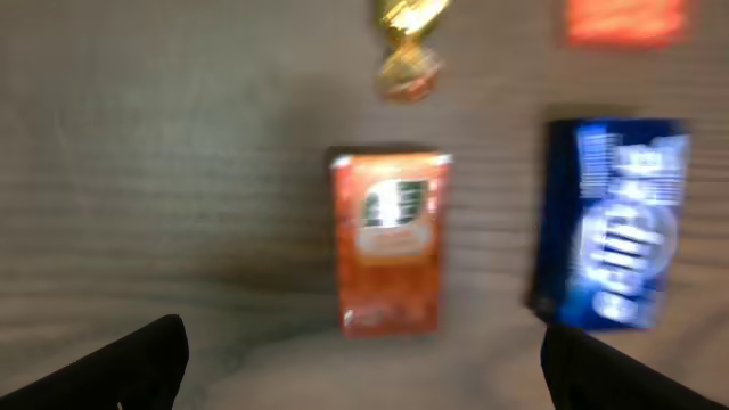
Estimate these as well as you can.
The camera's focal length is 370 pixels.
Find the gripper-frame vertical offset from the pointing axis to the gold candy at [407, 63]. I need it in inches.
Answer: Should be 2.4 inches up.
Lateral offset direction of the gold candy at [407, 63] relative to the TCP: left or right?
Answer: Right for the gold candy at [407, 63].
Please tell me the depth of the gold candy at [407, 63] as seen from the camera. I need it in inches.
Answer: 5.3 inches, roughly.
